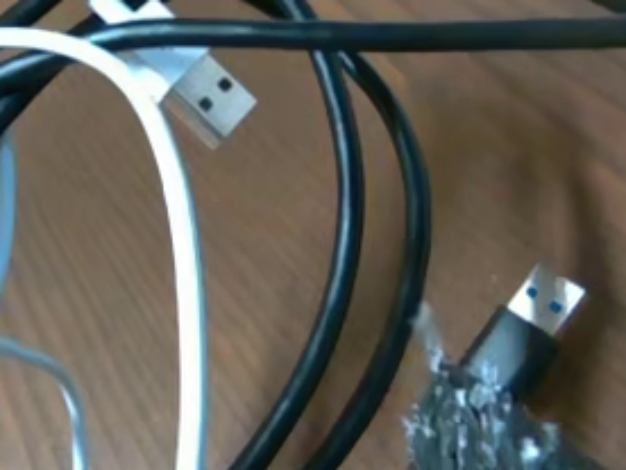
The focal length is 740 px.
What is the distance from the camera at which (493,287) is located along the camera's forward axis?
0.20 meters

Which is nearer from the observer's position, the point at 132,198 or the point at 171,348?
the point at 171,348

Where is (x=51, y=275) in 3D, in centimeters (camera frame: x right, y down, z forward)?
(-8.7, 1.4, 23.7)

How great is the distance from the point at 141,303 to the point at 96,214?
0.04 m

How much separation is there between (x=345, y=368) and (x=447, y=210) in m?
0.06

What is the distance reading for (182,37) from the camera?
127 millimetres

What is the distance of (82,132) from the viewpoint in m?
0.27

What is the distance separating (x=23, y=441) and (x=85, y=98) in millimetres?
141

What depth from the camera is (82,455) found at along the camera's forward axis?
199 mm

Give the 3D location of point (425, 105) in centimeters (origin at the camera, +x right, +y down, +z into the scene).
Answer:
(3.4, -4.1, 24.3)

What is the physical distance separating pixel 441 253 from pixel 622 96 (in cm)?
7.1

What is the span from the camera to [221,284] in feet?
0.72

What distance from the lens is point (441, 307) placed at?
203 mm

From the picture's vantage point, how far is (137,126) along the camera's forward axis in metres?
0.27

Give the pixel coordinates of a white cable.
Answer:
[178, 223]

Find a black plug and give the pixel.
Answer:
[538, 321]

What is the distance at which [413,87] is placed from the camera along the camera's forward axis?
0.816 feet

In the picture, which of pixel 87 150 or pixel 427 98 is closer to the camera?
pixel 427 98

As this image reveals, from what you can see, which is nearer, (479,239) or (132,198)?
(479,239)
